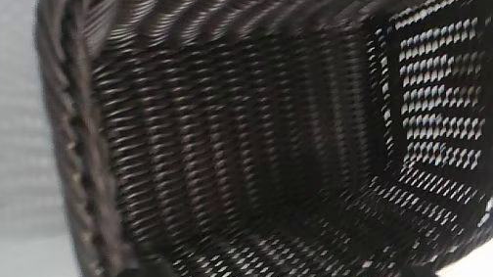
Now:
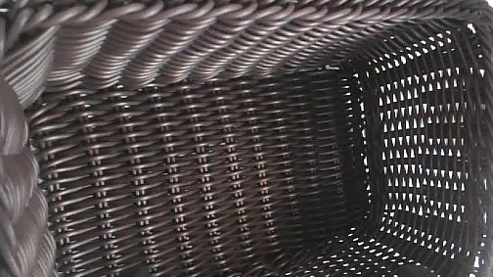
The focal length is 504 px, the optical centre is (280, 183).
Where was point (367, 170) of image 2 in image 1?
[390, 122]
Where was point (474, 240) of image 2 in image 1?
[488, 184]
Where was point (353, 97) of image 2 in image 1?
[377, 51]
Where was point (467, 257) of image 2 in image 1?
[480, 202]
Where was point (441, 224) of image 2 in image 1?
[457, 171]
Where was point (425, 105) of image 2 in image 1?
[443, 57]
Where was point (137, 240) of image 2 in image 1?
[182, 183]
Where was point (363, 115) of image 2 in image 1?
[386, 69]
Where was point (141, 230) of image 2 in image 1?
[185, 175]
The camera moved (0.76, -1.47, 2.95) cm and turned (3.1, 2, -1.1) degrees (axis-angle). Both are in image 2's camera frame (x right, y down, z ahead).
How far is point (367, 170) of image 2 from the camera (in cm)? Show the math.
Match in image 1: (390, 122)
Lens distortion: small
Corrected for the turn = (390, 122) rotated by (-3.1, -2, 1.1) degrees = (372, 152)
Shift in y = 152 - 170 = -18 px
Pixels from centre = 152 - 183 = -31 px
Depth = (focal length * move down - pixels from centre * move ahead) / shift = (504 * (-1.47) - (-31) * 2.95) / (-18) = (-740.88 - (-91.45)) / (-18) = -649.43 / (-18) = 36.1 cm
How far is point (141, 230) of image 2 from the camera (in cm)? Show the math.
Match in image 1: (185, 175)
Lens distortion: small
Corrected for the turn = (185, 175) rotated by (-3.1, -2, 1.1) degrees = (167, 200)
Shift in y = 200 - 230 = -30 px
Pixels from centre = 200 - 183 = 17 px
Depth = (focal length * move down - pixels from centre * move ahead) / shift = (504 * (-1.47) - 17 * 2.95) / (-30) = (-740.88 - 50.15) / (-30) = -791.03 / (-30) = 26.4 cm
